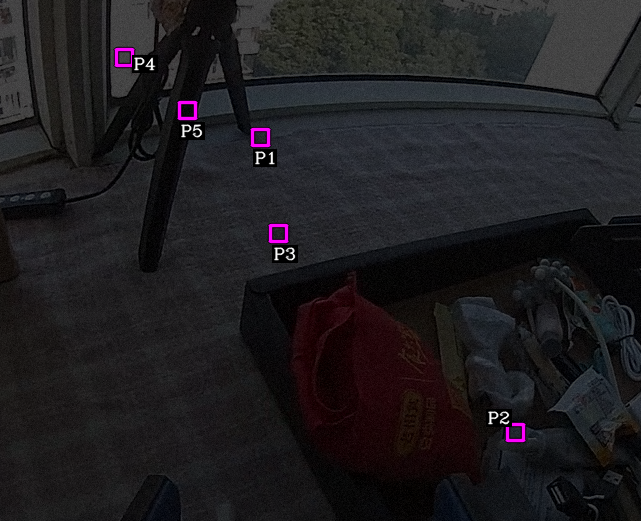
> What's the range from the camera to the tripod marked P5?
It's about 30.3 cm away.
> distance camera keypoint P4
Close to 39.2 cm.
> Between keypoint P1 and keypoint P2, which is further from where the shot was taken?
Keypoint P1, I'd say.
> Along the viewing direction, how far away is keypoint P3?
37.9 cm or so.
